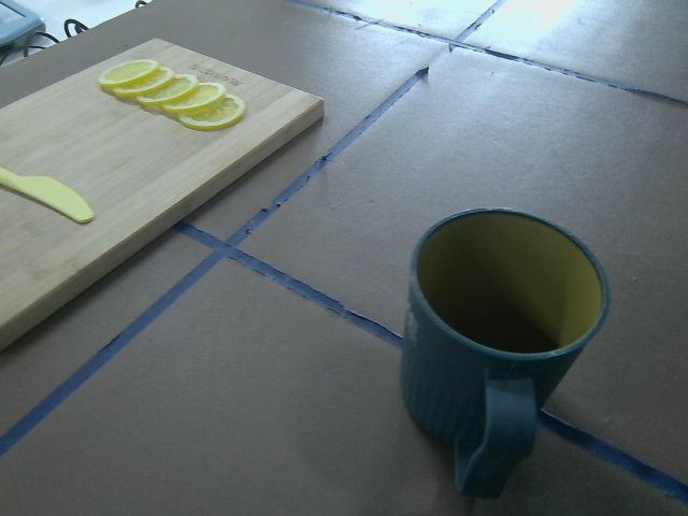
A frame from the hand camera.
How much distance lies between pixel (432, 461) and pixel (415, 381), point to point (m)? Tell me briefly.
Somewhere around 0.045 meters.
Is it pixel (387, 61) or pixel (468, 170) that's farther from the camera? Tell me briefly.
Farther: pixel (387, 61)
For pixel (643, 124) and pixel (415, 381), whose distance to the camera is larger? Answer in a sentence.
Pixel (643, 124) is the more distant one.
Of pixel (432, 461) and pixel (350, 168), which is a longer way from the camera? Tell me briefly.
Probably pixel (350, 168).
